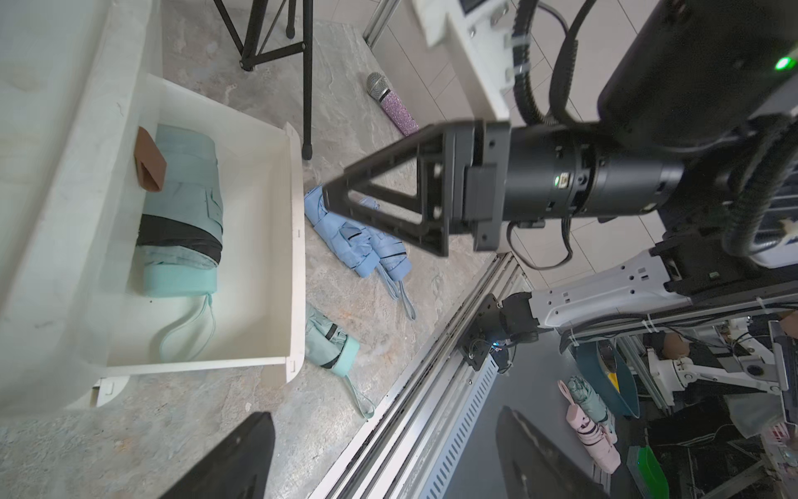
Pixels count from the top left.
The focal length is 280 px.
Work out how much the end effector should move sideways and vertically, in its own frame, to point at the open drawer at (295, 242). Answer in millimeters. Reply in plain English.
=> The in-plane displacement from the gripper axis to the open drawer at (295, 242) amounts to 95 millimeters left and 25 millimeters down.
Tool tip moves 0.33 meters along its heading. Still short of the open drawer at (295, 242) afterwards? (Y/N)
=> N
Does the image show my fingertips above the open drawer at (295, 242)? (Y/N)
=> N.
